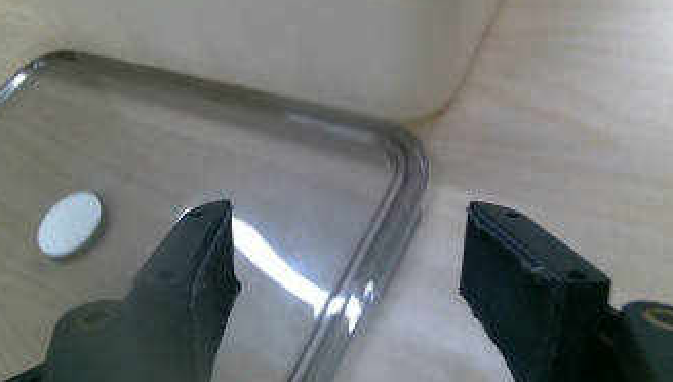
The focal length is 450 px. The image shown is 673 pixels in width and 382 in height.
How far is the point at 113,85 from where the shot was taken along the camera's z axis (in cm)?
27.2

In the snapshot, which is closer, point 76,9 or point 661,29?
point 661,29

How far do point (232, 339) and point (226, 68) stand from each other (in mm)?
133

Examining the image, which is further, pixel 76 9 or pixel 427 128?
pixel 76 9

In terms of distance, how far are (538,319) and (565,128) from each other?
0.133m

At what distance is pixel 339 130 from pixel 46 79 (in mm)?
222

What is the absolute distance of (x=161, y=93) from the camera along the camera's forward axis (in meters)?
0.257

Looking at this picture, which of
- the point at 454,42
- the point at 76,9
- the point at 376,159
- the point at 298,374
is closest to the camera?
the point at 298,374

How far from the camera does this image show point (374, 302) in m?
0.163

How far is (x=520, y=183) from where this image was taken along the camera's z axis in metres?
0.177

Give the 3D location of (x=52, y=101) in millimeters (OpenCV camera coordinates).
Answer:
(-184, -58, 278)

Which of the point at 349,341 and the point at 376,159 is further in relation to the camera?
the point at 376,159

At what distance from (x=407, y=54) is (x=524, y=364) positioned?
0.121 metres

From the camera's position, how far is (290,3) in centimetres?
16.6

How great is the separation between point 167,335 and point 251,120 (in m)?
0.172

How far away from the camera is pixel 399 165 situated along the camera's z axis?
0.194m

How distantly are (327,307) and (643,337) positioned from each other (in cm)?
11.4

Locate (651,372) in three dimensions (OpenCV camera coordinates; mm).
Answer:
(40, 23, 59)

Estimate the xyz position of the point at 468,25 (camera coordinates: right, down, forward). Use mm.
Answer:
(52, -66, 183)

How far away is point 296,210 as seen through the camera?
0.192 meters

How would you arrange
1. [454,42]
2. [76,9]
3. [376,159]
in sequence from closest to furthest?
[454,42] → [376,159] → [76,9]

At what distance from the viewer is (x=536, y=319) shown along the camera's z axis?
0.252ft

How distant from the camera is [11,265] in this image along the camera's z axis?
21.1 cm
